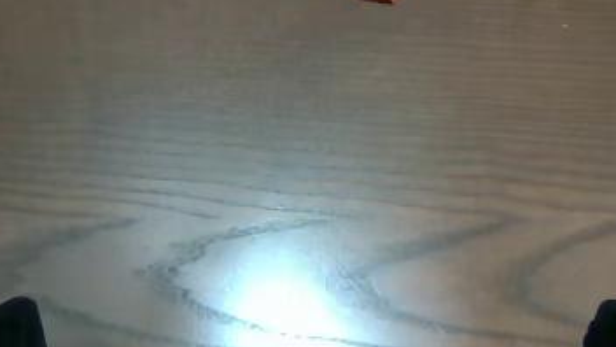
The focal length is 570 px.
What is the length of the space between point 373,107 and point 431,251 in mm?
92

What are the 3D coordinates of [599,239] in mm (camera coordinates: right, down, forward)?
(175, 39, 341)

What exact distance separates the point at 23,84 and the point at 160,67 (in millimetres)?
73

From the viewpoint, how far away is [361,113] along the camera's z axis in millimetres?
315

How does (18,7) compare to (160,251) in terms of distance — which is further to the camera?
(160,251)

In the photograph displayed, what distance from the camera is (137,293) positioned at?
332 millimetres

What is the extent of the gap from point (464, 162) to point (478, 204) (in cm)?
2.7

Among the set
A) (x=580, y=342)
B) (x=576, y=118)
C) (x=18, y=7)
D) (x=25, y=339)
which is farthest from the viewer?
(x=580, y=342)

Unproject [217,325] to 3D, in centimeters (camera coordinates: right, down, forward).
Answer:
(-5.2, 8.8, 34.0)

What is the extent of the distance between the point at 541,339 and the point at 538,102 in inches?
5.76

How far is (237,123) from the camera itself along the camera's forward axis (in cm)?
31.3

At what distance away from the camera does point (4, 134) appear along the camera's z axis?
0.307m

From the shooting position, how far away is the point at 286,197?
324 millimetres

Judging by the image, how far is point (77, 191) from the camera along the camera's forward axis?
0.316 m

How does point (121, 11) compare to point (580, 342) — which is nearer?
point (121, 11)

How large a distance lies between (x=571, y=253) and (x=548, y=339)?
5.6cm

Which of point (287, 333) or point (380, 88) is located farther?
point (287, 333)

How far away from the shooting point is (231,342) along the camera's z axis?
0.343 metres

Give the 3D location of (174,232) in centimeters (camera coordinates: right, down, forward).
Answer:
(-7.5, 3.3, 32.5)

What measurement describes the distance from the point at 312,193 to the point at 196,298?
9.1cm

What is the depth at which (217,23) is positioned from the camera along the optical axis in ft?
0.983

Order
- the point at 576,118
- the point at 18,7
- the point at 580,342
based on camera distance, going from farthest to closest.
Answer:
the point at 580,342, the point at 576,118, the point at 18,7

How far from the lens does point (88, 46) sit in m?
0.299
